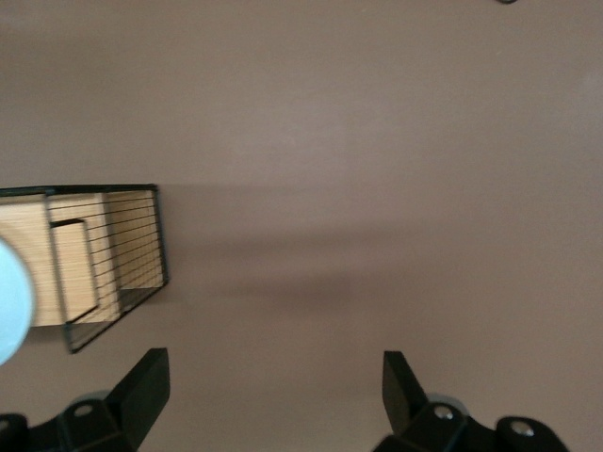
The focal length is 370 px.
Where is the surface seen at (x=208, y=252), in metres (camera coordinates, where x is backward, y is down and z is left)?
(-0.583, 0.040, 0.152)

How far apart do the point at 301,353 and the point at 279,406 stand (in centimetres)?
10.1

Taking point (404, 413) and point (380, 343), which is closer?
point (404, 413)

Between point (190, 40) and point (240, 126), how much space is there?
0.487ft

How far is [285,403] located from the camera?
0.609 metres

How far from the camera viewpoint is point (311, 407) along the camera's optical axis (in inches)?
24.00

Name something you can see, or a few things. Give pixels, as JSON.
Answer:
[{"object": "wire basket", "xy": [104, 254]}]

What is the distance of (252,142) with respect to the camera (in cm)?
56.3

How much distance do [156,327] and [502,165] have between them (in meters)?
0.610

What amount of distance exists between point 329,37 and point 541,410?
69.6 centimetres

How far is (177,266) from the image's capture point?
586 millimetres

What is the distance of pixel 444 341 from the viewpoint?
0.594m

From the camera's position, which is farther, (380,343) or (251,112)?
(380,343)

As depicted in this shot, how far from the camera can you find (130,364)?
60.4cm

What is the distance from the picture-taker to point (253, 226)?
1.894ft

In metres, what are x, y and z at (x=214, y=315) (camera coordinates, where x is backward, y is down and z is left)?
(-0.594, 0.144, 0.146)

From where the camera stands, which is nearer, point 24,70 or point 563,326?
point 24,70

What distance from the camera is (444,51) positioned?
21.43 inches
